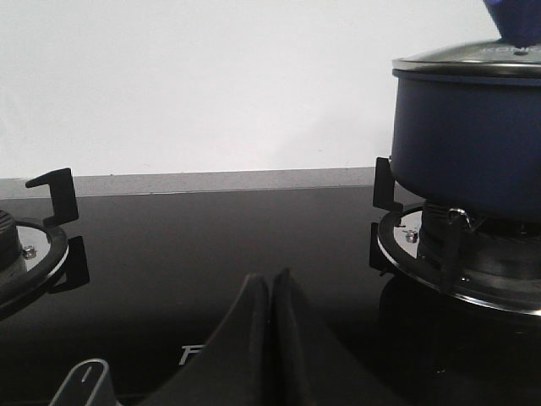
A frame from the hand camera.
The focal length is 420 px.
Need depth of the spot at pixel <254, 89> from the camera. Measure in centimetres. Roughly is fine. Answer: 54 centimetres.
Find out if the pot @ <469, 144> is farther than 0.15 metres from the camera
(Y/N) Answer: Y.
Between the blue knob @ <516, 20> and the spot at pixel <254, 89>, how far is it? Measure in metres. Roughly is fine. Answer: 0.32 metres.
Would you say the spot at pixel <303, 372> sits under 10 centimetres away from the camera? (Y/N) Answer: Y.
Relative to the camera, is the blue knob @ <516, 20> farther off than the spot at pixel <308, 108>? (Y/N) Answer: N.
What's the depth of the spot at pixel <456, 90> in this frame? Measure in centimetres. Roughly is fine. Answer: 25 centimetres.
